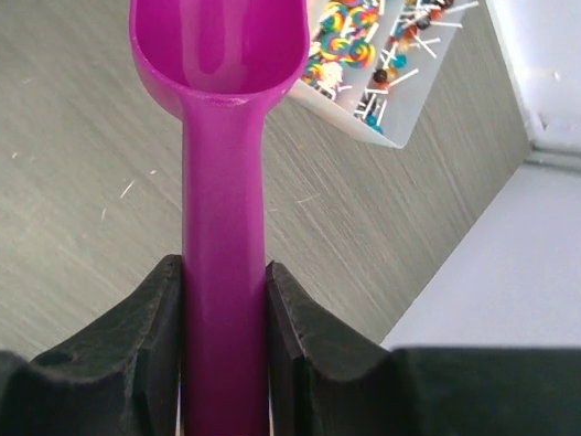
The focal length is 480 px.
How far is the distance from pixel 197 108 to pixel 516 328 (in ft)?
1.79

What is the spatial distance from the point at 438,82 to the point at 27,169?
0.44 metres

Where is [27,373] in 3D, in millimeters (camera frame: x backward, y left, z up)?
(-37, 22, -13)

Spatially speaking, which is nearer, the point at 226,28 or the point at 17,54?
the point at 226,28

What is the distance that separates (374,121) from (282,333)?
1.376 ft

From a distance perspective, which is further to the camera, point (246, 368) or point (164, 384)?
point (246, 368)

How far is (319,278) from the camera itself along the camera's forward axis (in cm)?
51.9

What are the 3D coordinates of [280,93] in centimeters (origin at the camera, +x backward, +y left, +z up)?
(-14.3, 0.3, 3.7)

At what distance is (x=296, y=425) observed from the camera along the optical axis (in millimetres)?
69

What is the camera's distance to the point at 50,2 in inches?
11.75

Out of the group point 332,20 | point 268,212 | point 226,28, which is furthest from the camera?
point 268,212

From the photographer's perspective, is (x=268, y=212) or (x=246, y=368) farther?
(x=268, y=212)

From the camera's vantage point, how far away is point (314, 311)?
98mm

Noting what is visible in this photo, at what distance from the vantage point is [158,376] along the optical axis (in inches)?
3.25

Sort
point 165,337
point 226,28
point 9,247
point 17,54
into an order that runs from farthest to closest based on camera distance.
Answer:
point 9,247 > point 17,54 > point 226,28 > point 165,337

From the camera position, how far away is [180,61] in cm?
15.5

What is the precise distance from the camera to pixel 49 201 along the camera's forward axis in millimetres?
330

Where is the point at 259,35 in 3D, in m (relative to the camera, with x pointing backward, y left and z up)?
(-0.162, 0.011, 0.062)

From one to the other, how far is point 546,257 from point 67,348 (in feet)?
2.10

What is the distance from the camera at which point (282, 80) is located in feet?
0.50

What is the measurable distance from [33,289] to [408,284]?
438mm

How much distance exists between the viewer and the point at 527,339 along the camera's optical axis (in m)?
0.56

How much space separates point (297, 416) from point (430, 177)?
54.9 cm
